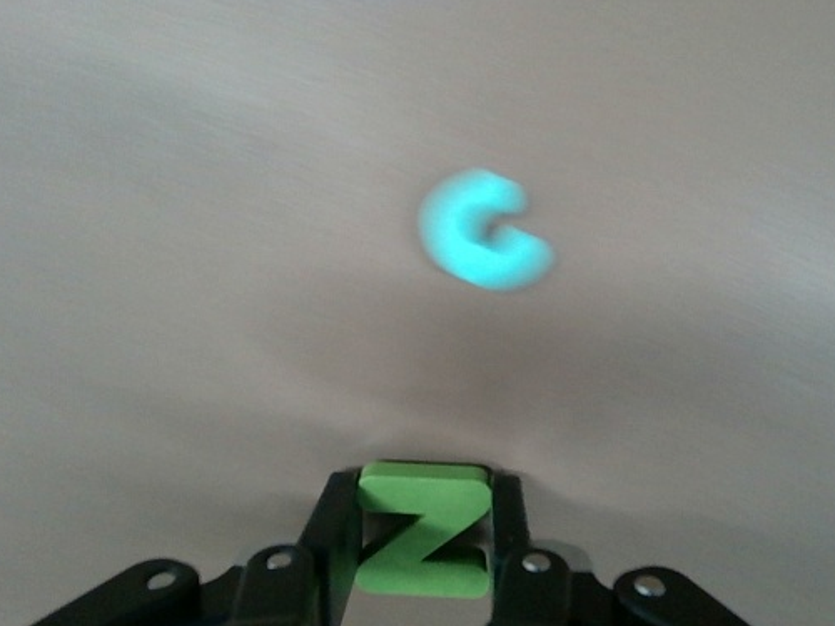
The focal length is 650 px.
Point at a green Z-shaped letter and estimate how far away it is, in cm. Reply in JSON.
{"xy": [450, 496], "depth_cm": 14.7}
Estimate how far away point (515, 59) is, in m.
0.15
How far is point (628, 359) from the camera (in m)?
0.16
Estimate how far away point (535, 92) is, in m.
0.15
